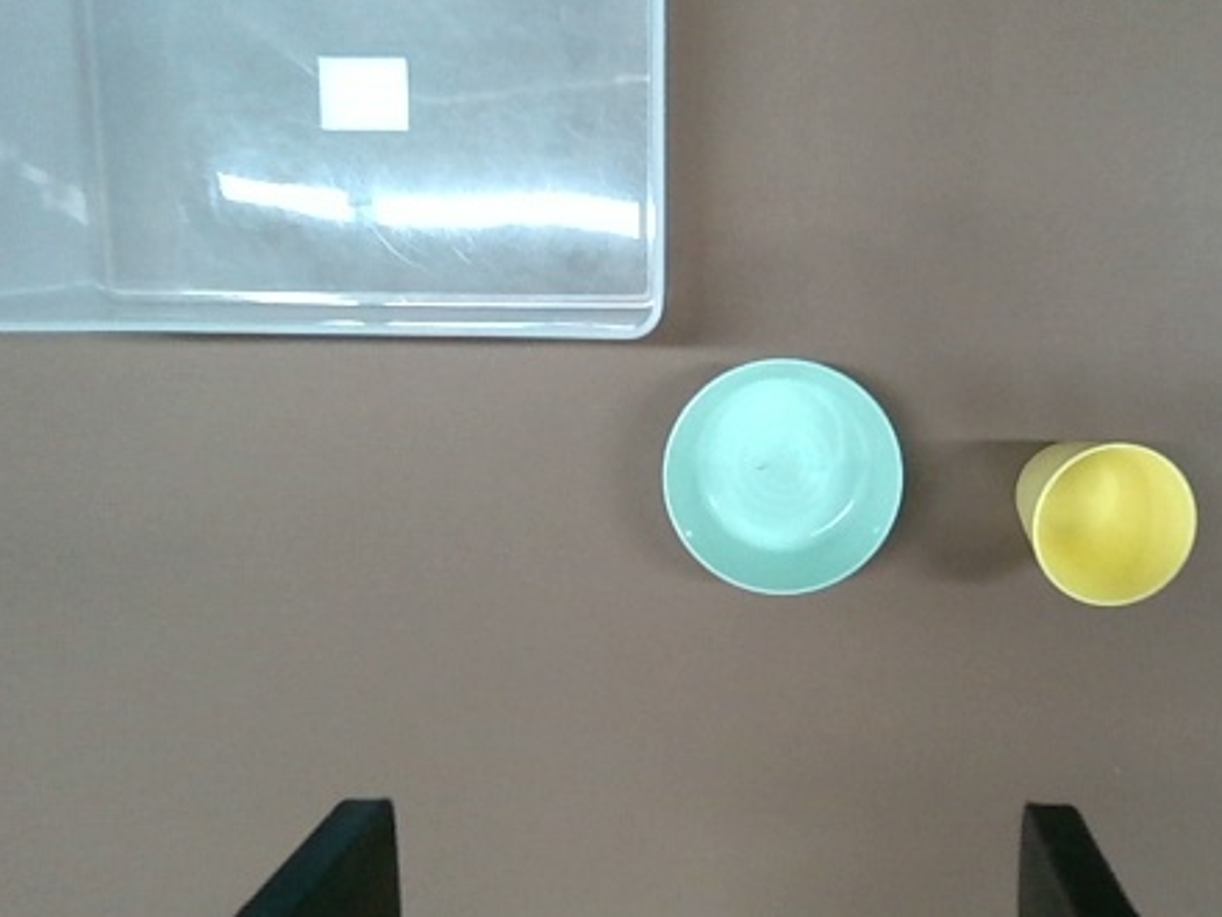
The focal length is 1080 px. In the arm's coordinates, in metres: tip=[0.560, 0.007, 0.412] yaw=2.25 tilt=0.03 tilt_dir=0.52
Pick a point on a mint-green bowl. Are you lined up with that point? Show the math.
Mint-green bowl: at (781, 465)
Spot straight below the gripper: (761, 482)
Error right in the image ≈ 0.012 m
Error up in the image ≈ 0.010 m
Image right, in the arm's axes = (cos(yaw), sin(yaw)) = (cos(2.25), sin(2.25)) = (-0.628, 0.778)
Image up, in the arm's axes = (-sin(yaw), cos(yaw)) = (-0.778, -0.628)
Move = error right × image right + error up × image up = 0.012 × (-0.628, 0.778) + 0.010 × (-0.778, -0.628) = (-0.015, 0.003) m
Target = tip + move = (0.560, 0.007) + (-0.015, 0.003) = (0.545, 0.010) m
Length of the move = √((-0.015)² + 0.003²) = 0.015 m
Lined up (within 0.02 m)? 0.015 < 0.02, so yes
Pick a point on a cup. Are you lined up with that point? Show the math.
Cup: at (1109, 512)
Spot straight below the gripper: (761, 482)
Error right in the image ≈ 0.184 m
Error up in the image ≈ -0.017 m
Image right, in the arm's axes = (cos(yaw), sin(yaw)) = (cos(2.25), sin(2.25)) = (-0.628, 0.778)
Image up, in the arm's axes = (-sin(yaw), cos(yaw)) = (-0.778, -0.628)
Move = error right × image right + error up × image up = 0.184 × (-0.628, 0.778) + (-0.017) × (-0.778, -0.628) = (-0.102, 0.154) m
Target = tip + move = (0.560, 0.007) + (-0.102, 0.154) = (0.458, 0.161) m
Length of the move = √((-0.102)² + 0.154²) = 0.185 m
Lined up (within 0.02 m)? 0.185 ≥ 0.02, so no
